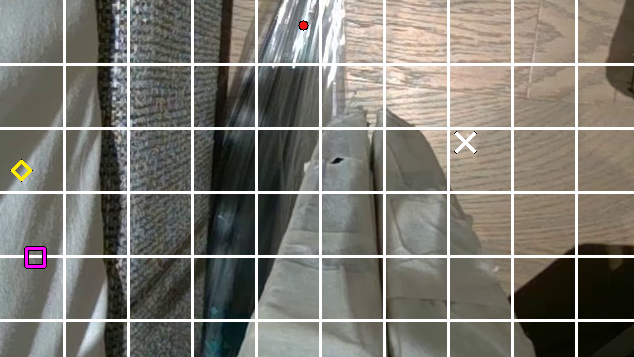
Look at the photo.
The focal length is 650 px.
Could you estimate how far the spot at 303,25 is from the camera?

about 54.3 centimetres

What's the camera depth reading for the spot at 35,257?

about 19.1 centimetres

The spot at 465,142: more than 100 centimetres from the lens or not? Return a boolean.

false

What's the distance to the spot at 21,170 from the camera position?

about 18.3 centimetres

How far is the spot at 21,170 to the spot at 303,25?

about 38.8 centimetres

